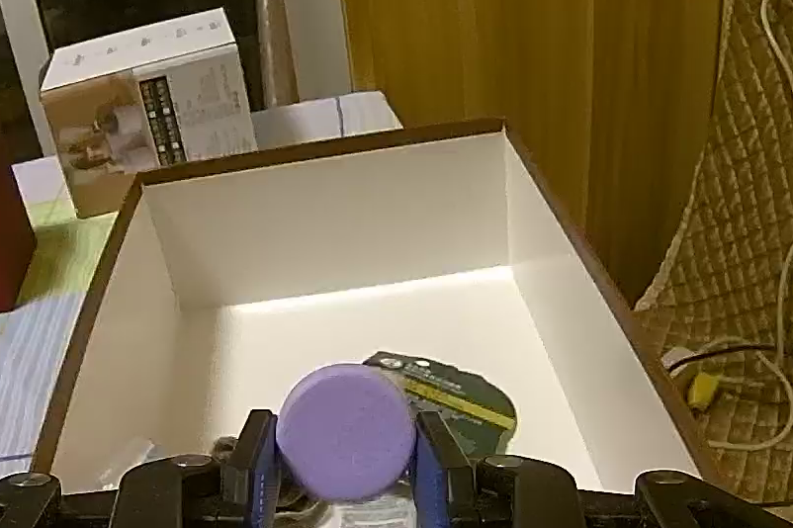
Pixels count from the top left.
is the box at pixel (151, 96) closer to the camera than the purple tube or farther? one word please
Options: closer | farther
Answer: farther
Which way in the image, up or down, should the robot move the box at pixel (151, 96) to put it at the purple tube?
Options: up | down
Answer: down
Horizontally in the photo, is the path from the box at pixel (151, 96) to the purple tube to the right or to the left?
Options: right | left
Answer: right
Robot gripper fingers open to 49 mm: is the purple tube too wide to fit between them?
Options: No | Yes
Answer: No
